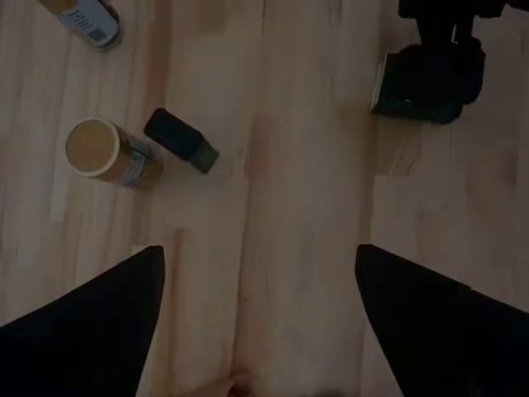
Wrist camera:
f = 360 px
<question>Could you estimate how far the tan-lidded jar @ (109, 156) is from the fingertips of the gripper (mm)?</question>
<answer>258 millimeters</answer>
